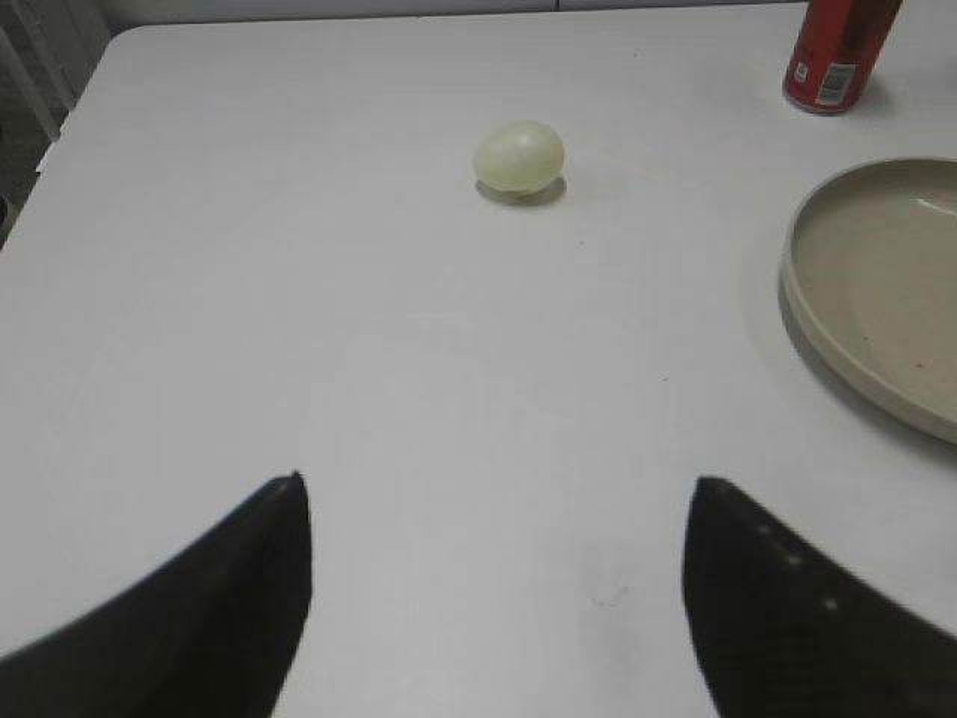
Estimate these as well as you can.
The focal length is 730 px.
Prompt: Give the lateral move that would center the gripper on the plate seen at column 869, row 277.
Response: 8.6 in right

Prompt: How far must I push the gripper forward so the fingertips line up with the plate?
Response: 12.2 in

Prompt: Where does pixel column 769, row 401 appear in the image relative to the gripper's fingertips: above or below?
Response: above

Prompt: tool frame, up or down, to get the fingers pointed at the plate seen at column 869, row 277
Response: down

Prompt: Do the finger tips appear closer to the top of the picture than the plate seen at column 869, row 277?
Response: no

